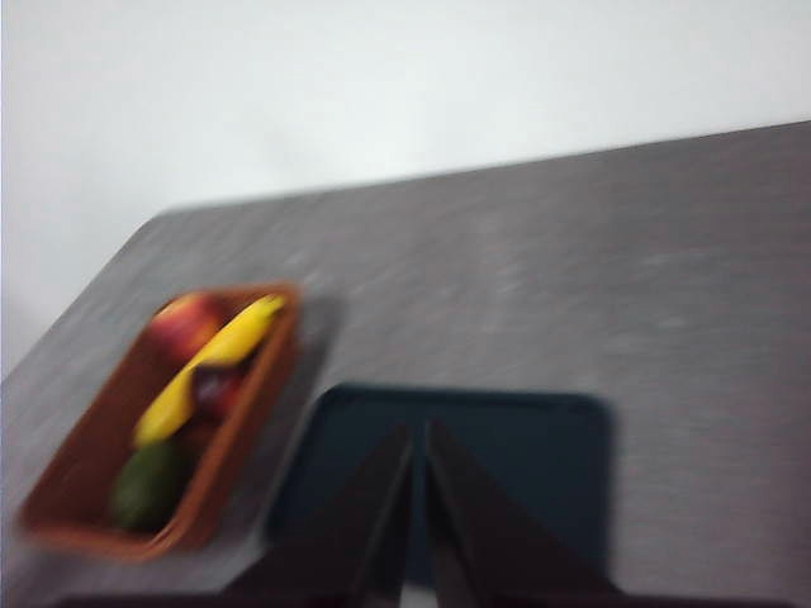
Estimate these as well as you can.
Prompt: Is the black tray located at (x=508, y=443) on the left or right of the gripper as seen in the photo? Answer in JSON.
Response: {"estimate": "right"}

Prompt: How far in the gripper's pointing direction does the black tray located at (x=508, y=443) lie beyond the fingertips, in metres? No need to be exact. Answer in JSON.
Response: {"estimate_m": 0.27}

